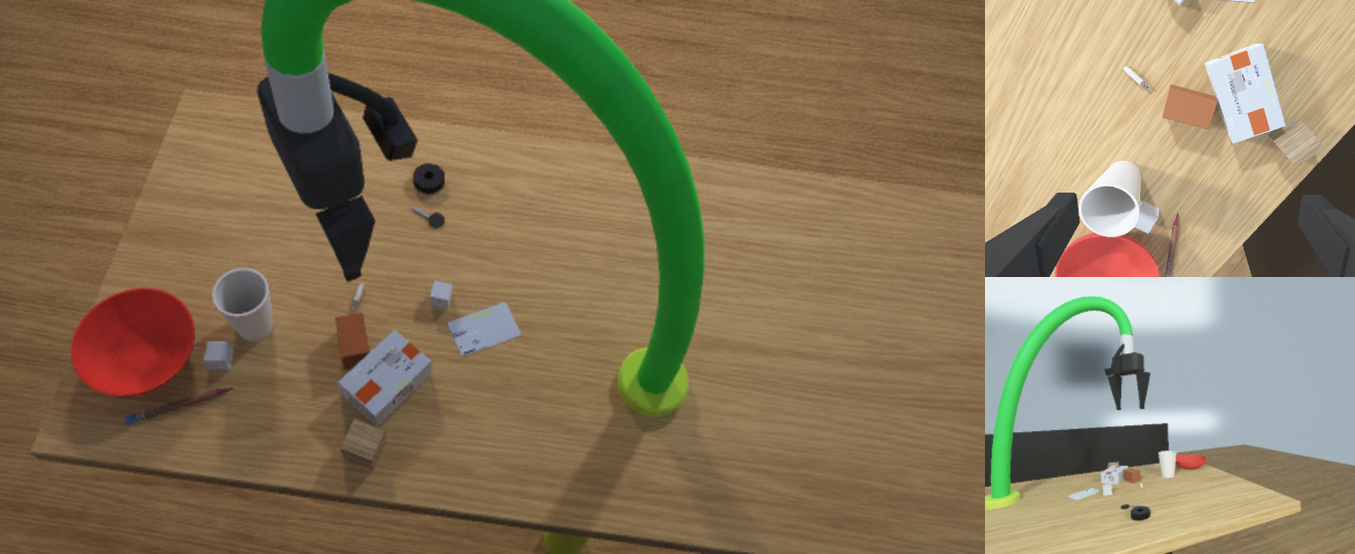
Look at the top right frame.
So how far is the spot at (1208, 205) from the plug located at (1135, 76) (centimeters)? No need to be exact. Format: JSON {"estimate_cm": 21}
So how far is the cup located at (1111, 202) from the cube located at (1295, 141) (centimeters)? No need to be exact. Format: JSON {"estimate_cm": 24}
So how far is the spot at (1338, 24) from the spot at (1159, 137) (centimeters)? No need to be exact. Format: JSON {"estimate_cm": 26}
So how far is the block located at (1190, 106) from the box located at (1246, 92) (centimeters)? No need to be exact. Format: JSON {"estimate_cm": 7}
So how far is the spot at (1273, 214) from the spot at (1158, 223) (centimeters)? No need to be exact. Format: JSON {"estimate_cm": 64}
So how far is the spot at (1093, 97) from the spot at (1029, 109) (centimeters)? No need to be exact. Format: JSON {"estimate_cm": 9}
